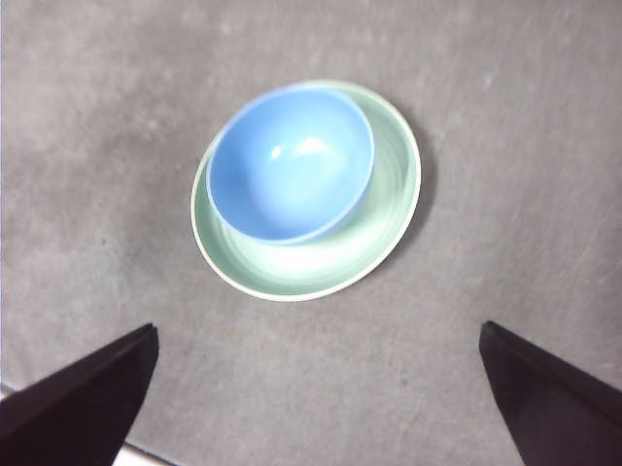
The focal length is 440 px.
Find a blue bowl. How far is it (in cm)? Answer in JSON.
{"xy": [290, 167], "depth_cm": 40.0}
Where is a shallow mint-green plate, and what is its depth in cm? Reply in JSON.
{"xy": [307, 271], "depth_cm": 36.1}
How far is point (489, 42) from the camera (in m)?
0.386
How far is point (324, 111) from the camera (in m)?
0.373
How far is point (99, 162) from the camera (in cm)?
47.4
